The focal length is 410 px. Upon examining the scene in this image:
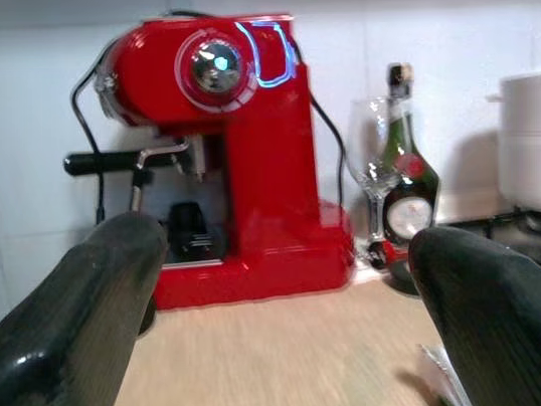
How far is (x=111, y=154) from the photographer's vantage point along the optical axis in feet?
1.526

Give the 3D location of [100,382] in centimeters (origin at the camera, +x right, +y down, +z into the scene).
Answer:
(-2.9, 3.0, 6.8)

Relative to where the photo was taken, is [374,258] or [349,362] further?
[374,258]

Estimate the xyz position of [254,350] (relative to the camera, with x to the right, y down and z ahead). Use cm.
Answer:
(-1.3, 12.0, 33.4)

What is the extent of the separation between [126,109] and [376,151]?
1.076 feet

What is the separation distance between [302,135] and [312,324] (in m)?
0.185

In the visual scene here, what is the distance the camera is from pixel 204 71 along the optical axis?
37.6 centimetres

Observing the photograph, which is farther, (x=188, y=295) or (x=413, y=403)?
(x=188, y=295)

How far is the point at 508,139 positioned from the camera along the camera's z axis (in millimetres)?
515

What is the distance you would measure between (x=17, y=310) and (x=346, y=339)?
1.021 feet

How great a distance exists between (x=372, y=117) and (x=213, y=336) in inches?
14.53

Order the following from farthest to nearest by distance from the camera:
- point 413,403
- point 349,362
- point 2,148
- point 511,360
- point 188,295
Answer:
point 2,148 > point 188,295 > point 349,362 > point 413,403 > point 511,360

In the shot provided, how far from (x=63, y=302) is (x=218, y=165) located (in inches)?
14.76

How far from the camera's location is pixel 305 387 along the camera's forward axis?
28.1 cm

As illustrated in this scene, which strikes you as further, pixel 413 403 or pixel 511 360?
pixel 413 403

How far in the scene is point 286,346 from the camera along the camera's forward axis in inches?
13.23

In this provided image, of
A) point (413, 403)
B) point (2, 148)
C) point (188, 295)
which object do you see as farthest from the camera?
point (2, 148)

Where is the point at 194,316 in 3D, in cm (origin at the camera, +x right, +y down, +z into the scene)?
(-7.5, 11.2, 40.4)

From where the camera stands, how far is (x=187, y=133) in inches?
16.39

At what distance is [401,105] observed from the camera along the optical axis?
534 millimetres

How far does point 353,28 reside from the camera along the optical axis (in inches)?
23.59

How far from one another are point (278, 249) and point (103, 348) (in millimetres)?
366

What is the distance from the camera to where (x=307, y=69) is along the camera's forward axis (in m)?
0.411
